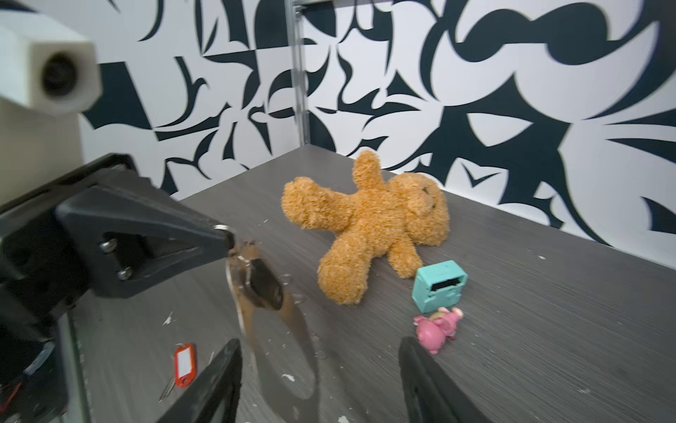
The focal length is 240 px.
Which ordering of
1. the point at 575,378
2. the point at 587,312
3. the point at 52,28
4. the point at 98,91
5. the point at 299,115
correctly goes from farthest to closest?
the point at 299,115 > the point at 587,312 > the point at 575,378 > the point at 98,91 > the point at 52,28

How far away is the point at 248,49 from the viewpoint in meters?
0.69

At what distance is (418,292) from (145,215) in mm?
333

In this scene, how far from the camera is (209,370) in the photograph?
73 mm

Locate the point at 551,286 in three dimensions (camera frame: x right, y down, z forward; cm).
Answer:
(36.3, 10.8, 37.5)

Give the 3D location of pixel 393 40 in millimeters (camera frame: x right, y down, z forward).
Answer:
(173, -401, 585)

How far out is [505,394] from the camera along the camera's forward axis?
0.875 feet

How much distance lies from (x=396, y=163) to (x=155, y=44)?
664mm

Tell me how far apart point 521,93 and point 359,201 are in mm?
391

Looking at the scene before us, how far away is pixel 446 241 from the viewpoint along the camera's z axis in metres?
0.46

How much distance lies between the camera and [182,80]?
598 millimetres

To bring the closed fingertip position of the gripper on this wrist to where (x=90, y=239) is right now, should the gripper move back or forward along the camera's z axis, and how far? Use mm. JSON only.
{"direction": "forward", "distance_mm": 33}

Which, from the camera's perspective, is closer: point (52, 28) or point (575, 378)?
point (52, 28)

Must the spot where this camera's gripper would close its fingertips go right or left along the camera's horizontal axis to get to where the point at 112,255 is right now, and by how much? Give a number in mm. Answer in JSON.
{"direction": "left", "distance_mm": 120}

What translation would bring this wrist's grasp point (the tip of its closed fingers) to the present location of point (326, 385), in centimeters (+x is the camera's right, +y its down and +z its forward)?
(0.5, 14.1, 18.7)

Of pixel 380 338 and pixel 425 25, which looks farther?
pixel 425 25

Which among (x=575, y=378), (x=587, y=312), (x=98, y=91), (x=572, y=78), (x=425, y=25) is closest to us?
(x=98, y=91)

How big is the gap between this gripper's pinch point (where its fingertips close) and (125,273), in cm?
13.0

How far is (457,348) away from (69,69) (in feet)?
1.38

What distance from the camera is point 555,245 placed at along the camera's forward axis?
1.458 ft

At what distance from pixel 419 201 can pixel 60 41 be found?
1.342ft

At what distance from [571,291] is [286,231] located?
0.49 meters

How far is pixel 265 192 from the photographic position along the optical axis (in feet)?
2.08

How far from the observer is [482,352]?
302mm

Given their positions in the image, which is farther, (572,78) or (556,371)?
(572,78)

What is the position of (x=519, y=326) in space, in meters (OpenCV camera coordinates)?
(0.271, 0.146, 0.327)

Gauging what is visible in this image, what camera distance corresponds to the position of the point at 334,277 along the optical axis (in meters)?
0.31
